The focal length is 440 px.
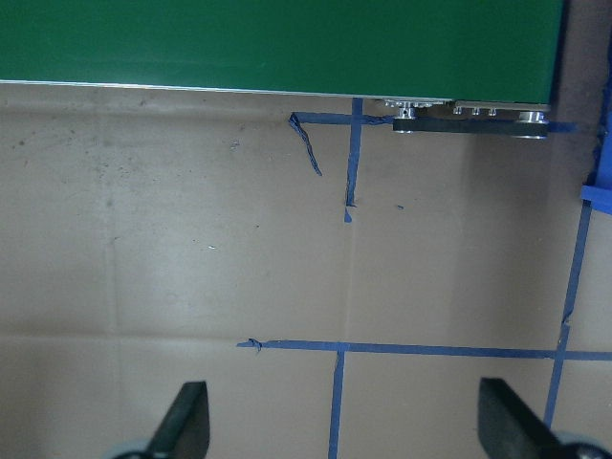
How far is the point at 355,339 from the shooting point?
0.483 m

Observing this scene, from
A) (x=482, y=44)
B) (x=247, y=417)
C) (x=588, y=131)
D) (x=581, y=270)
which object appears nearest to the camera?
(x=482, y=44)

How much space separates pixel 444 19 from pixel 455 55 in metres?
0.029

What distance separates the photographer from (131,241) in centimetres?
46.2

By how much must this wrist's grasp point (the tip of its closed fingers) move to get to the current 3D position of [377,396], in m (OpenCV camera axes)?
(0.066, 0.129, 0.337)

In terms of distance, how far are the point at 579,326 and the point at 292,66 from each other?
40.4 centimetres

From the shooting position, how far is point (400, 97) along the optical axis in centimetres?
35.9

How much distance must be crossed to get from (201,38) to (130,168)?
160mm

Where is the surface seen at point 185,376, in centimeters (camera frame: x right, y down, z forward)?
(-13.6, 16.3, 49.5)

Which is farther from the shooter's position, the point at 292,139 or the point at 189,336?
the point at 189,336

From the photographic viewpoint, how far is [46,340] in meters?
0.487

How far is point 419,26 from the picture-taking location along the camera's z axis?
13.75 inches

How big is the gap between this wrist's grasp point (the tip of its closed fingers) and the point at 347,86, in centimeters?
26.3

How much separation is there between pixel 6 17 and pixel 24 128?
118mm

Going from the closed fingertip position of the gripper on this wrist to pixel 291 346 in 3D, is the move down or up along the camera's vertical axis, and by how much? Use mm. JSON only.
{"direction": "down", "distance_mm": 70}

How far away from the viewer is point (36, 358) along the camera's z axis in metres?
0.492

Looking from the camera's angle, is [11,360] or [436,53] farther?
[11,360]

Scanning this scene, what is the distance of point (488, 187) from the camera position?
44.7 cm

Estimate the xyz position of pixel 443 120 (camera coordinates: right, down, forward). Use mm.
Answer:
(116, -94, 382)

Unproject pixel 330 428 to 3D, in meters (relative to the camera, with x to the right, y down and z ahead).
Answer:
(0.026, 0.227, 0.507)

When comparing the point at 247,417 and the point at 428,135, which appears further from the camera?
the point at 247,417

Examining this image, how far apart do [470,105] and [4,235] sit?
47.1 cm

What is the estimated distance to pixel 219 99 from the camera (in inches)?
16.95

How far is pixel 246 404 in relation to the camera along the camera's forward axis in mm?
501

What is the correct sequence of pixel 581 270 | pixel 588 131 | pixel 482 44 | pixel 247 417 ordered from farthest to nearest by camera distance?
pixel 247 417, pixel 581 270, pixel 588 131, pixel 482 44

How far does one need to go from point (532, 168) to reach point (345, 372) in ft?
0.945

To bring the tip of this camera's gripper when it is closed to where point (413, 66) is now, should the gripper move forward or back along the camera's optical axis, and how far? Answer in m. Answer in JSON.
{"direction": "forward", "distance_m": 0.194}
